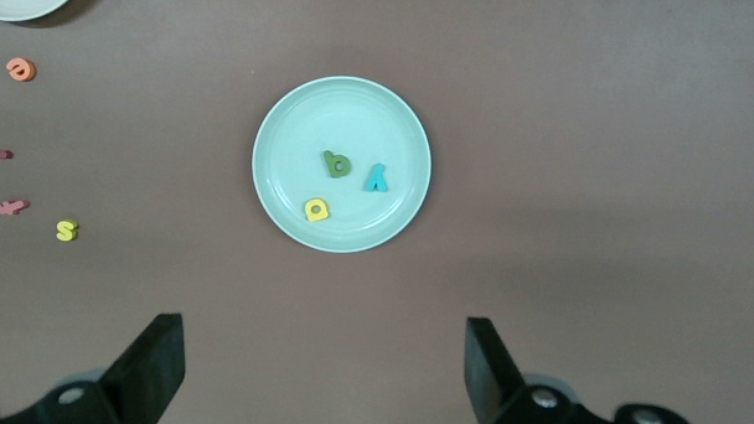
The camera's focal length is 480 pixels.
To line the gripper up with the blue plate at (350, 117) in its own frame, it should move 0.1 in to the right and 2.2 in up.
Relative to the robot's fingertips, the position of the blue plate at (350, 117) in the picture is higher.
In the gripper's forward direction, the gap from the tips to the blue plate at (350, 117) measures 15.4 in.
